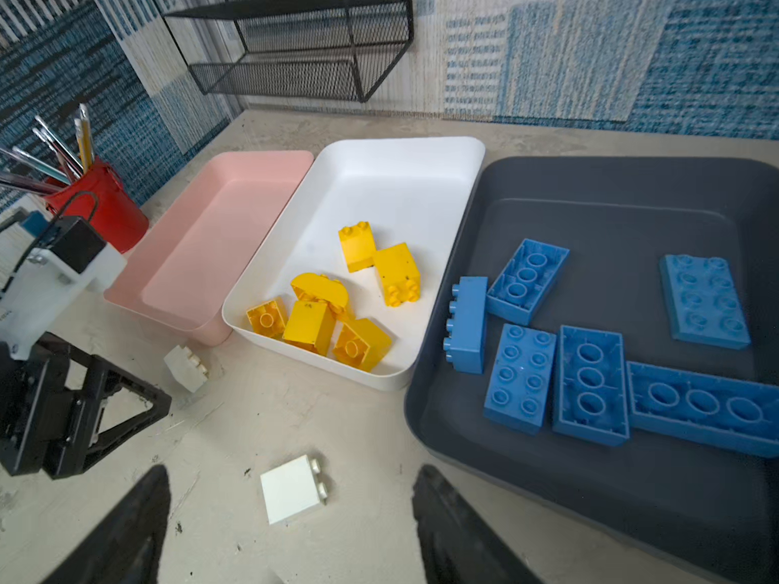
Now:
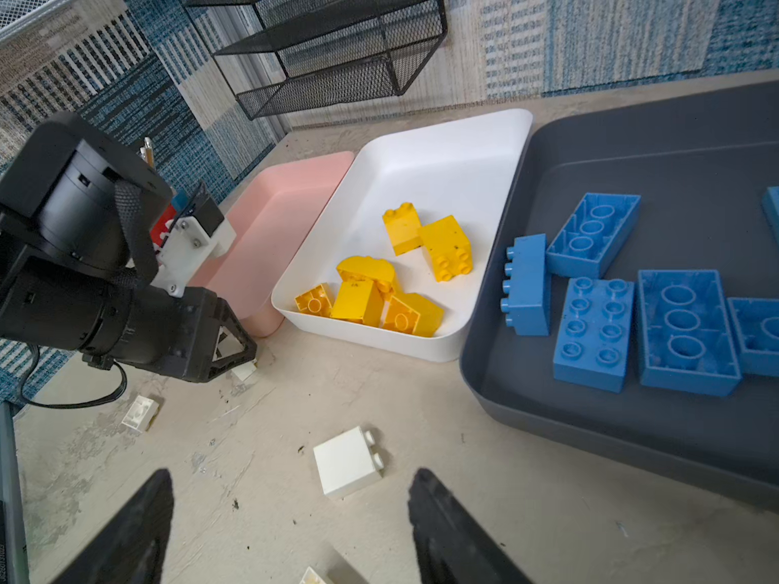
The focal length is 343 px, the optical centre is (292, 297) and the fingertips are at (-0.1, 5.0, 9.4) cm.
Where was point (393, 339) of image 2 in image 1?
[343, 369]
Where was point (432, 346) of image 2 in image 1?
[379, 380]
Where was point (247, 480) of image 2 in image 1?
[192, 502]
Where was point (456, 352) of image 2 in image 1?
[401, 384]
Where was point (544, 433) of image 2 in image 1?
[472, 471]
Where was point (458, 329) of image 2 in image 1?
[405, 370]
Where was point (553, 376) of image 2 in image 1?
[483, 416]
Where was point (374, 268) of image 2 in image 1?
[328, 289]
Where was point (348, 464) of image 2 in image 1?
[293, 494]
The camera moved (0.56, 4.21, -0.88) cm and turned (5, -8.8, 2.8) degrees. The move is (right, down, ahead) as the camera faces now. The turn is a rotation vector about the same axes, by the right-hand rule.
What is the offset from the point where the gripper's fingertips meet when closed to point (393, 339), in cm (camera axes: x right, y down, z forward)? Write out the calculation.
Match in image 1: (343, 369)
Lens distortion: small
Corrected for the turn = (343, 369) rotated by (-5, 8.8, -2.8) degrees = (405, 400)
Shift in y = 400 - 339 = 61 px
Pixels from centre = 400 - 297 = 103 px
Depth = (focal length * move down - pixels from centre * move ahead) / shift = (343 * 4.21 - 103 * (-0.88)) / 61 = (1444.03 - (-90.64)) / 61 = 1534.67 / 61 = 25.2 cm
Right of the camera ≈ 7.4 cm
Down from the camera ≈ 2.9 cm
Offset = (right, down, depth) - fingertips = (7.4, 2.9, 25.2) - (-0.1, 5.0, 9.4) = (7.5, -2.1, 15.8) cm
Between the fingers? no
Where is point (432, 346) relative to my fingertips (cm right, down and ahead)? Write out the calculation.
Match in image 1: (379, 380)
Lens distortion: small
Corrected for the turn = (379, 380) rotated by (-5, 8.8, -2.8) degrees = (446, 412)
Shift in y = 412 - 346 = 66 px
Pixels from centre = 412 - 297 = 115 px
Depth = (focal length * move down - pixels from centre * move ahead) / shift = (343 * 4.21 - 115 * (-0.88)) / 66 = (1444.03 - (-101.2)) / 66 = 1545.23 / 66 = 23.4 cm
Right of the camera = (x - centre x) * depth / focal length = (432 - 292) * 23.4 / 343 = 9.6 cm
Down from the camera = (y - centre y) * depth / focal length = (346 - 297) * 23.4 / 343 = 3.3 cm
Offset = (right, down, depth) - fingertips = (9.6, 3.3, 23.4) - (-0.1, 5.0, 9.4) = (9.7, -1.7, 14.0) cm
Between the fingers? no
